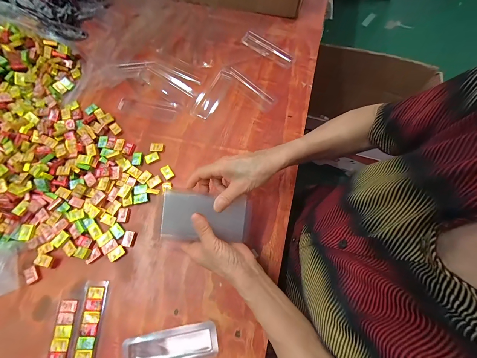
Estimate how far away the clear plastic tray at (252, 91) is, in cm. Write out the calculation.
Opposite edges: (223, 69), (271, 106)
Physical span ~ 13.2 cm
Span in pixels = sqrt((271 - 223)**2 + (106 - 69)**2) = 61 px
Focal length ~ 220 px
Distance = focal length * physical span / span in pixels = 220 * 13.2 / 61 = 47.6 cm
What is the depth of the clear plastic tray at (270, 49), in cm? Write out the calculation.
Opposite edges: (244, 35), (291, 63)
Physical span ~ 12.6 cm
Span in pixels = sqrt((291 - 244)**2 + (63 - 35)**2) = 55 px
Distance = focal length * physical span / span in pixels = 220 * 12.6 / 55 = 50.4 cm
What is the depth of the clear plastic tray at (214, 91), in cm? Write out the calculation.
Opposite edges: (230, 70), (195, 116)
Physical span ~ 12.3 cm
Span in pixels = sqrt((230 - 195)**2 + (116 - 70)**2) = 58 px
Distance = focal length * physical span / span in pixels = 220 * 12.3 / 58 = 46.7 cm
